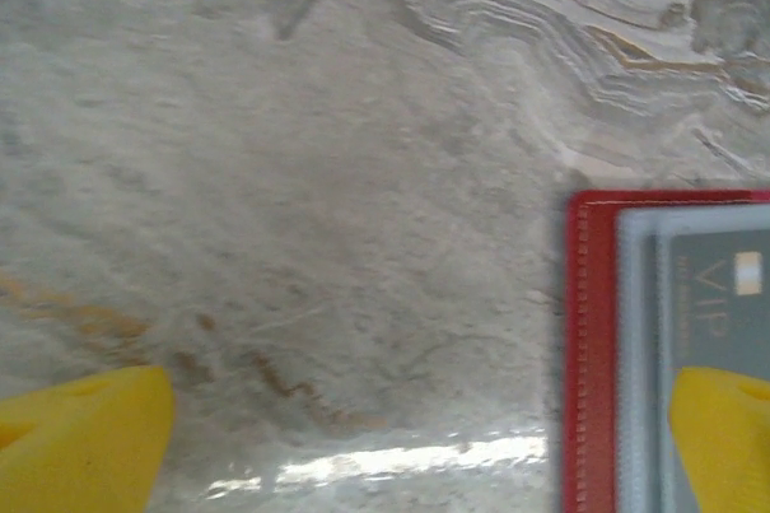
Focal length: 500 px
Input: Exercise: find the lateral displacement from the fingertips to the red card holder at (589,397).
(A) 4cm left (B) 4cm right
Output: B
Input: In the gripper's frame, what's the up/down move from the current aim to the red card holder?
(A) 3cm up (B) 3cm down
Output: B
Input: Please give the three-axis offset from the jaws to the grey card at (736,264).
(A) 8cm right / 0cm up / 4cm forward (B) 8cm left / 0cm up / 4cm forward
Output: A
